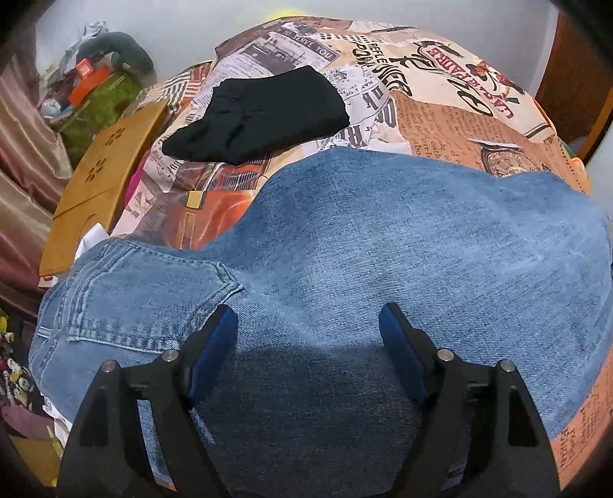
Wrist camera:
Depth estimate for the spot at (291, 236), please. About 160 mm from the camera.
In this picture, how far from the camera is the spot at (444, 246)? I'd say 119 mm.
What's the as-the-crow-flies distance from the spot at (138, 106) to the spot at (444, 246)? Roughly 959 mm in a straight line.
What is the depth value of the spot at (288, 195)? The camera is 178 mm from the spot at (288, 195).
